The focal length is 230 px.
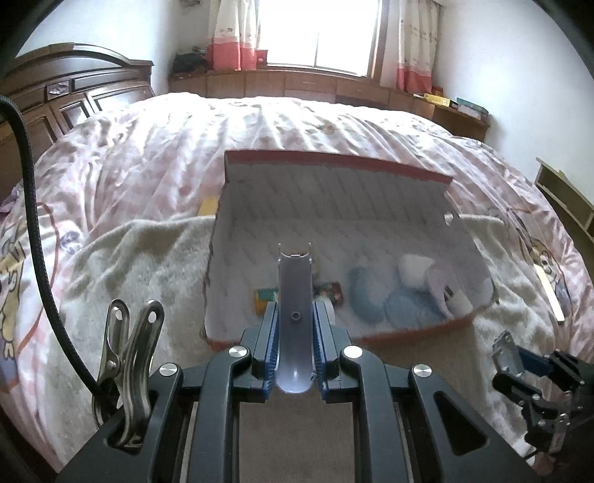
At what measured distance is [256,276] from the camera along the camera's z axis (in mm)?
217

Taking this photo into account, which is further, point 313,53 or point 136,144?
point 313,53

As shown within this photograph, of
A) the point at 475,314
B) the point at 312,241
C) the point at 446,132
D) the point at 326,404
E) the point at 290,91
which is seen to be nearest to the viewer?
the point at 326,404

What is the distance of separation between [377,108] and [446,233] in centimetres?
239.2

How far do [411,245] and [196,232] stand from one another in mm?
264

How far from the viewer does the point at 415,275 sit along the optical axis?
0.696ft

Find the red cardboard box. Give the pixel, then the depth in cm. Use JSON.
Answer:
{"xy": [408, 332], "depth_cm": 14.6}

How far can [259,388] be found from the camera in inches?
2.56

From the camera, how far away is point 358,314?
0.651 ft

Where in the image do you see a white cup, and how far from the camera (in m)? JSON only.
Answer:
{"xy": [414, 269], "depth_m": 0.216}

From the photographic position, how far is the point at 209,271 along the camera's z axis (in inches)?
6.25

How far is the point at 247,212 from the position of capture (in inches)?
10.24

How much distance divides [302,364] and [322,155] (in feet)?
0.625

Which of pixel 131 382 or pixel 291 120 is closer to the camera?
pixel 131 382

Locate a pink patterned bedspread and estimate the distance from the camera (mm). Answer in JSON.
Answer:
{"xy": [148, 148], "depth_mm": 406}

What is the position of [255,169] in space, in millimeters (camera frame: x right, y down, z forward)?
(-43, -81, 216)

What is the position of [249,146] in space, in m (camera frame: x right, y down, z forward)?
(-0.089, -0.189, 0.381)

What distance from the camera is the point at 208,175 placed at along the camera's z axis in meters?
0.336

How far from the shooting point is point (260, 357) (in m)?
0.076

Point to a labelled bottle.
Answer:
(266, 299)

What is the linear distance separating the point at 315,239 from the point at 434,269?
0.448 ft
